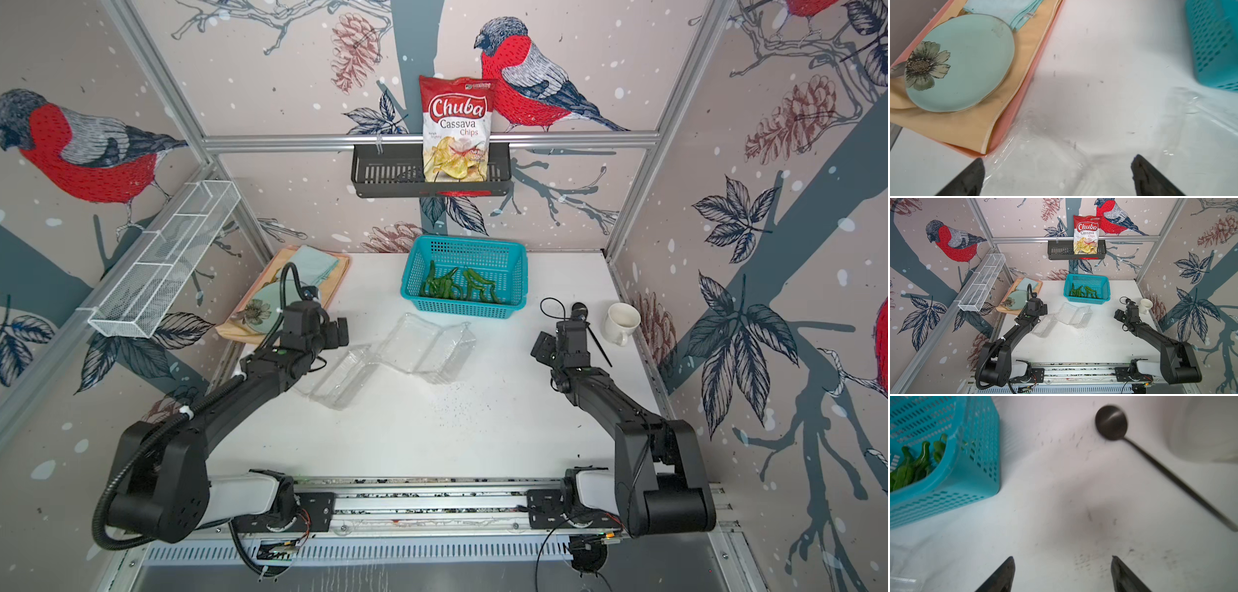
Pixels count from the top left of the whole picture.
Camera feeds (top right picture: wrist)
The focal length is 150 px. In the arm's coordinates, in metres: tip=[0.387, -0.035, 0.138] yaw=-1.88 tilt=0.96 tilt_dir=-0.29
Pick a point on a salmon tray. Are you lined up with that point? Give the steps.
Salmon tray: pixel (999, 136)
Spot straight below the gripper: (1058, 164)
Gap right in the image ≈ -0.087 m
Gap up in the image ≈ 0.035 m
Image right, in the arm's axes = (cos(yaw), sin(yaw)) = (cos(-1.88), sin(-1.88)) = (-0.304, -0.953)
Image up, in the arm's axes = (-sin(yaw), cos(yaw)) = (0.953, -0.304)
Move = gap right × image right + gap up × image up = -0.087 × (-0.304, -0.953) + 0.035 × (0.953, -0.304) = (0.060, 0.072) m
New position = tip + move = (0.387, -0.035) + (0.060, 0.072) = (0.447, 0.037) m
Distance to move = √(0.060² + 0.072²) = 0.094 m
Lined up (within 0.02 m)? 0.094 ≥ 0.02, so no
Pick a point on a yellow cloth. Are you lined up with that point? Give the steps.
Yellow cloth: pixel (948, 129)
Spot straight below the gripper: (1058, 164)
Gap right in the image ≈ -0.159 m
Gap up in the image ≈ 0.043 m
Image right, in the arm's axes = (cos(yaw), sin(yaw)) = (cos(-1.88), sin(-1.88)) = (-0.304, -0.953)
Image up, in the arm's axes = (-sin(yaw), cos(yaw)) = (0.953, -0.304)
Move = gap right × image right + gap up × image up = -0.159 × (-0.304, -0.953) + 0.043 × (0.953, -0.304) = (0.089, 0.138) m
New position = tip + move = (0.387, -0.035) + (0.089, 0.138) = (0.476, 0.103) m
Distance to move = √(0.089² + 0.138²) = 0.164 m
Lined up (within 0.02 m)? 0.164 ≥ 0.02, so no
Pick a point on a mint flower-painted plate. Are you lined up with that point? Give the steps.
Mint flower-painted plate: pixel (973, 61)
Spot straight below the gripper: (1058, 164)
Gap right in the image ≈ -0.152 m
Gap up in the image ≈ 0.157 m
Image right, in the arm's axes = (cos(yaw), sin(yaw)) = (cos(-1.88), sin(-1.88)) = (-0.304, -0.953)
Image up, in the arm's axes = (-sin(yaw), cos(yaw)) = (0.953, -0.304)
Move = gap right × image right + gap up × image up = -0.152 × (-0.304, -0.953) + 0.157 × (0.953, -0.304) = (0.196, 0.097) m
New position = tip + move = (0.387, -0.035) + (0.196, 0.097) = (0.583, 0.062) m
Distance to move = √(0.196² + 0.097²) = 0.219 m
Lined up (within 0.02 m)? 0.219 ≥ 0.02, so no
